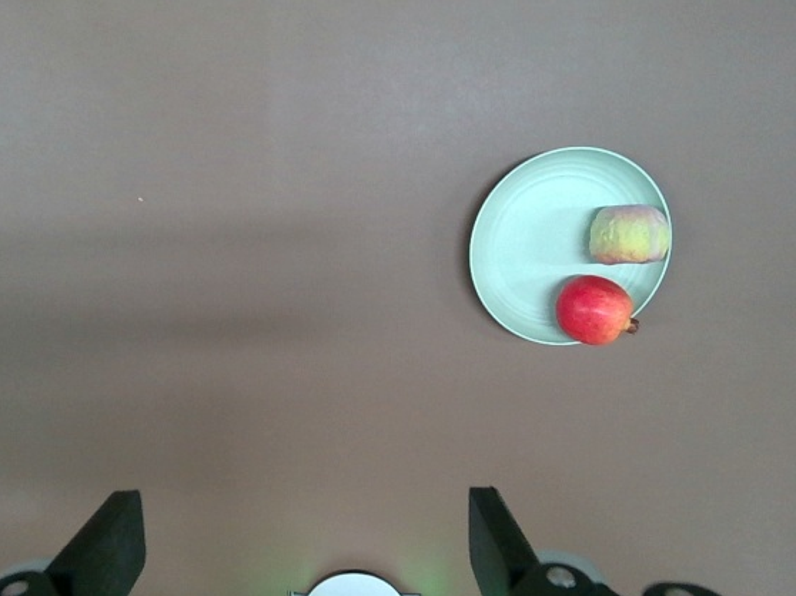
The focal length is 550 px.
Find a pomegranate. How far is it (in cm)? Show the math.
Location: (594, 305)
Endpoints: (597, 277), (597, 344)
Size in pixels = 344 - 277 = 67 px
Real size: about 7.4 cm
Depth = focal length * real size / size in pixels = 550 * 7.4 / 67 = 60.7 cm
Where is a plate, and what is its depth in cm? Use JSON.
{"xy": [531, 230], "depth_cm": 63.2}
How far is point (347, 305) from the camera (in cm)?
66.6
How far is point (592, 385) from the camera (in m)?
0.681
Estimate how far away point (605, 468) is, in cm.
71.0
